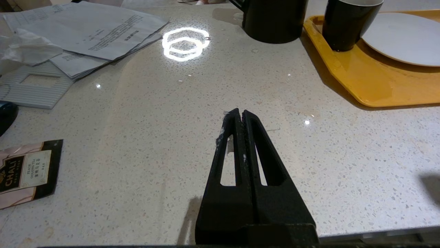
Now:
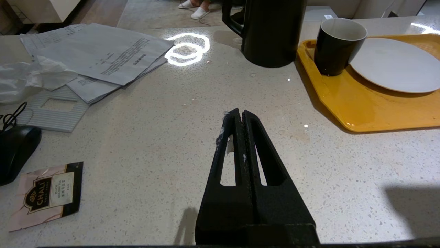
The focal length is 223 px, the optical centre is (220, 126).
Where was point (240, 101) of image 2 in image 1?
[241, 76]
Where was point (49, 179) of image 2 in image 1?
[21, 157]
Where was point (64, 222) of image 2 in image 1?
[36, 205]
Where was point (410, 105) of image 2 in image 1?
[431, 80]
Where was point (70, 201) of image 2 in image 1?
[45, 182]
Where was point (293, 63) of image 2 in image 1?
[298, 39]
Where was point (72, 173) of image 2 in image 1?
[49, 151]
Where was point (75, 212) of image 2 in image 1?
[49, 194]
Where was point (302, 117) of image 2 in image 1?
[311, 93]
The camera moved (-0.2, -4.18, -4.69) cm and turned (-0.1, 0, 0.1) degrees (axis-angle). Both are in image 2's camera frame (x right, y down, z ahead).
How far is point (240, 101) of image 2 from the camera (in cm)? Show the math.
In image 1: (241, 76)
Lens distortion: small
With the camera's turn undone = (241, 76) rotated by (0.1, 0, -0.1) degrees = (241, 76)
Parallax in y = 76 - 101 = -25 px
Pixels from centre = 76 - 126 = -50 px
Depth = (focal length × move down - pixels from centre × move ahead) / parallax = (223 × (-4.18) - (-50) × (-4.69)) / (-25) = (-932.14 - 234.5) / (-25) = -1166.64 / (-25) = 46.7 cm
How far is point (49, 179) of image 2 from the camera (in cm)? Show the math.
In image 1: (21, 157)
Lens distortion: small
With the camera's turn undone = (21, 157) rotated by (0.1, 0, -0.1) degrees = (21, 157)
Parallax in x = 21 - 49 = -28 px
Pixels from centre = 21 - 220 = -199 px
Depth = (focal length × move right - pixels from centre × move ahead) / parallax = (223 × (-0.2) - (-199) × (-4.69)) / (-28) = (-44.6 - 933.31) / (-28) = -977.91 / (-28) = 34.9 cm
